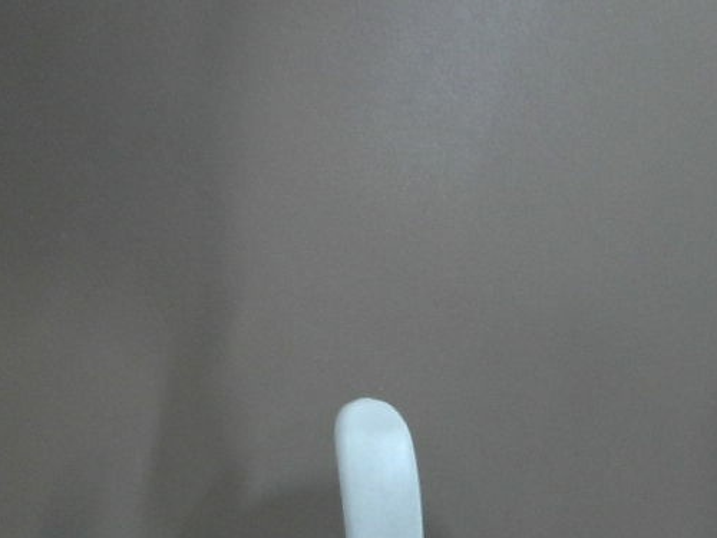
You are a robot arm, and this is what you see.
Query: At what distance from the camera does pixel (x=366, y=159) appear?
Result: Roughly 272 millimeters.
Query: Camera-to-pixel (x=364, y=347) range?
Result: Around 270 millimeters.
Query: Distance from pixel (x=366, y=159) to pixel (x=253, y=200)?
Result: Approximately 50 millimeters.
Query: Is pixel (x=389, y=279) located more distant from the camera compared to pixel (x=681, y=50)? (Y/N)
Result: N
Query: Judging from the image, how far is pixel (x=389, y=279) from pixel (x=373, y=158)?
Result: It comes to 50 millimeters.
Query: How far off is pixel (x=373, y=158) from whoever took this picture?
Result: That's 274 millimeters.
